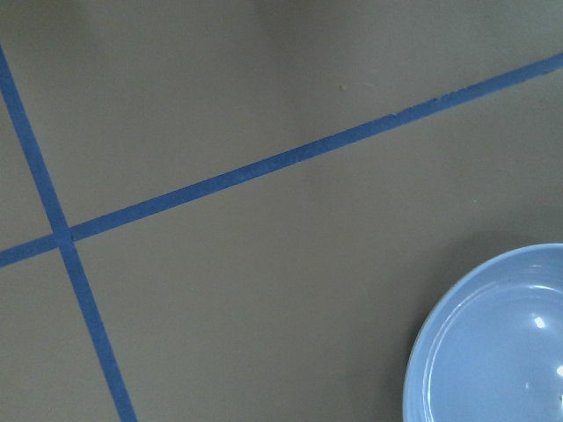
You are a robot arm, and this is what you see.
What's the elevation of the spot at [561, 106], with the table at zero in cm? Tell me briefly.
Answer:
It's 0.0 cm up.
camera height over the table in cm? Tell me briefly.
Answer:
The camera is at 27.4 cm.
